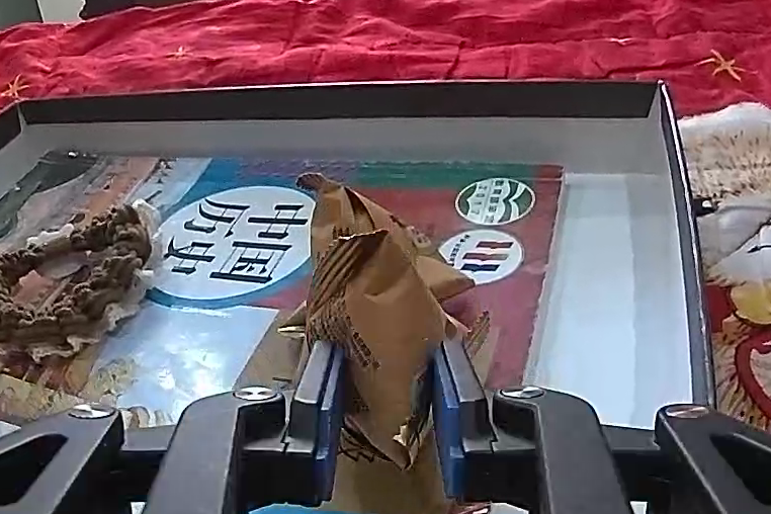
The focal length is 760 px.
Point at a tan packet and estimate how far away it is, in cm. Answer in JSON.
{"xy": [368, 305], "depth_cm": 13.8}
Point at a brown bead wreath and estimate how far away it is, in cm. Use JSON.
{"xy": [120, 236], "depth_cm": 25.8}
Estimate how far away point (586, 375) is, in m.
0.20
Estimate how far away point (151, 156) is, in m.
0.35
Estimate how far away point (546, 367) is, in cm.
20.3
